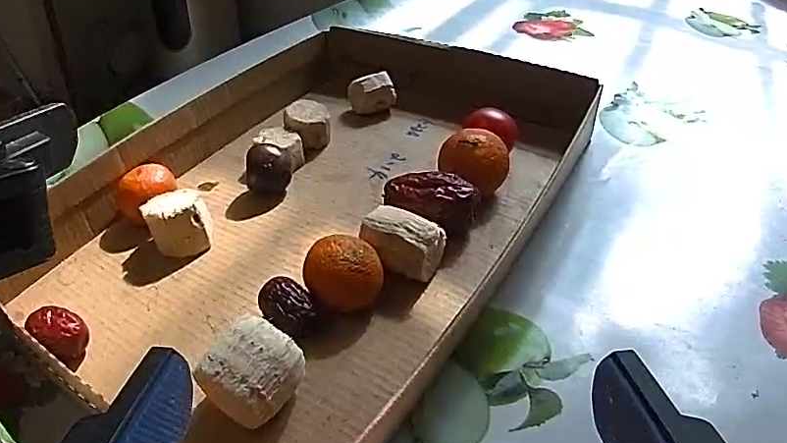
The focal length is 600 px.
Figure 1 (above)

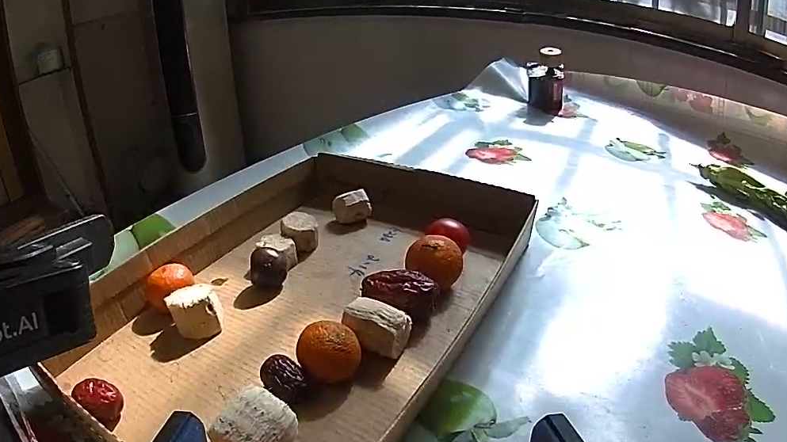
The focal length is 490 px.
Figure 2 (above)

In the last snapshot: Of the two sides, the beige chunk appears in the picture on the left.
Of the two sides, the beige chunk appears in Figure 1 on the left.
